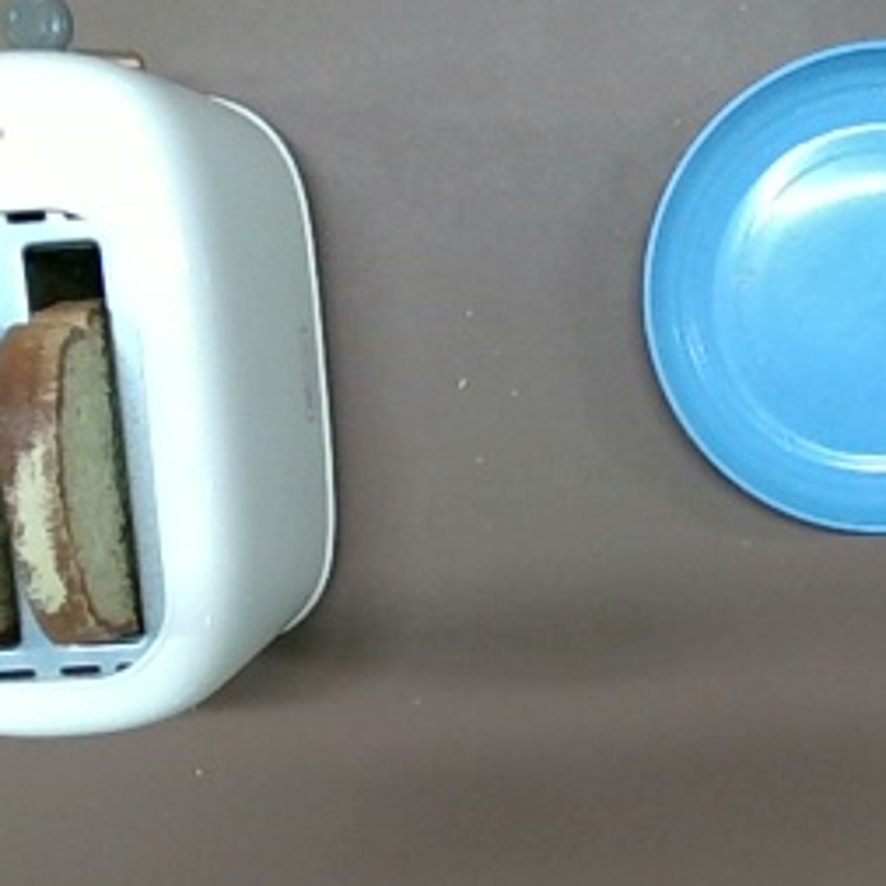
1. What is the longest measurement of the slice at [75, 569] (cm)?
10.0
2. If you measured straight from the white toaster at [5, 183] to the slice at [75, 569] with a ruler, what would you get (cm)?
12.1
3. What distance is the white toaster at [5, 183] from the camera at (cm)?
41.2
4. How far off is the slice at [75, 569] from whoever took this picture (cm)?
39.3
